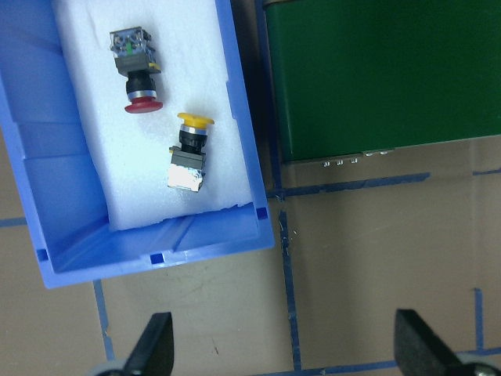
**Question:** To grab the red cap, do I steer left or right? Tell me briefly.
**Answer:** Hmm, left.

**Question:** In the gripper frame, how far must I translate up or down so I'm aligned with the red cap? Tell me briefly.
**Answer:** 4.6 inches up in the wrist view.

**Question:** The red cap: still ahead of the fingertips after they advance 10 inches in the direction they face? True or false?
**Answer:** false

